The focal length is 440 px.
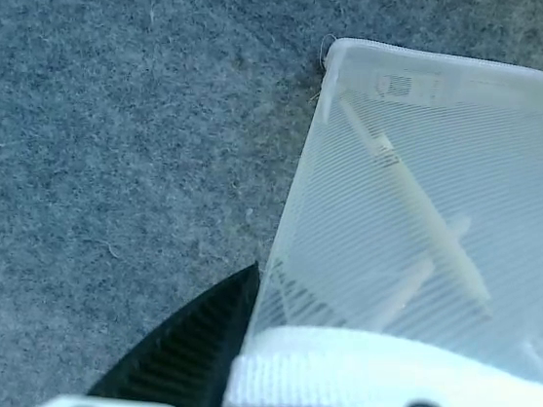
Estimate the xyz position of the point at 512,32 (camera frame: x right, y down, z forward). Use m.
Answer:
(0.132, -0.094, 0.242)

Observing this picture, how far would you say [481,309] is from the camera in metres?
0.232

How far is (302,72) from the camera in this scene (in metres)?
0.241

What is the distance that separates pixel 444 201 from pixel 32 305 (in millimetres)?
243

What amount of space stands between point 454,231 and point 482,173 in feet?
0.123

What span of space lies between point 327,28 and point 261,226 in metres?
0.112

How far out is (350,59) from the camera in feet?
0.797

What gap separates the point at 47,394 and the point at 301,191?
194 mm

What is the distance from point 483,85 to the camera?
0.820ft

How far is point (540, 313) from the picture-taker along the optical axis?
232mm

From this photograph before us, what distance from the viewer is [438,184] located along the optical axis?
0.253 metres

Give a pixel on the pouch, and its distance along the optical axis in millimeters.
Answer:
(430, 224), 250 millimeters

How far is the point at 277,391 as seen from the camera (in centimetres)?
8.8

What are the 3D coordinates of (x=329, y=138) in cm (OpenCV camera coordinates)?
(3.3, -3.7, 25.1)

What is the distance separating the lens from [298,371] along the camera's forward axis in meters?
0.091
